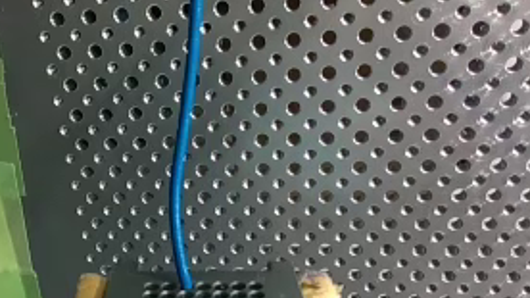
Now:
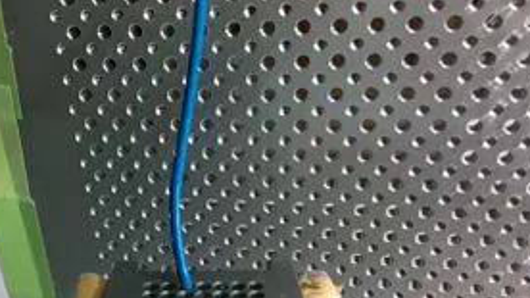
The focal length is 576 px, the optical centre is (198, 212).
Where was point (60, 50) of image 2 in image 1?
[63, 132]
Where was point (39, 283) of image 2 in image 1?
out of view
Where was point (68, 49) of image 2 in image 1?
[70, 130]
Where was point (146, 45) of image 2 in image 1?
[147, 126]
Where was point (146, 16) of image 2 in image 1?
[147, 100]
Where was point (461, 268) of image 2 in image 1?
out of view
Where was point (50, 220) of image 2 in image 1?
[51, 289]
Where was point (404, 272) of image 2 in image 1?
out of view
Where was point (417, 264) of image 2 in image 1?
out of view
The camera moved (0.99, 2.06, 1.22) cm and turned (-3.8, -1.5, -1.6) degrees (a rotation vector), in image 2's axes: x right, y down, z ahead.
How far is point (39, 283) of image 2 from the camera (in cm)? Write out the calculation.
Same point in image 1: out of view, so can't triangulate
Depth by eye ~ 47.4 cm
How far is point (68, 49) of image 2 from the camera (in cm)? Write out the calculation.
Same point in image 1: (70, 130)
Lens distortion: small
With the camera's turn undone = (70, 130) rotated by (3.8, 1.5, 1.6) degrees = (87, 88)
Shift in y = 88 - 49 = 39 px
Pixels from centre = 88 - 212 = -124 px
Depth = (focal length * move down - pixels from centre * move ahead) / shift = (576 * 2.06 - (-124) * 1.22) / 39 = (1186.56 - (-151.28)) / 39 = 1337.84 / 39 = 34.3 cm
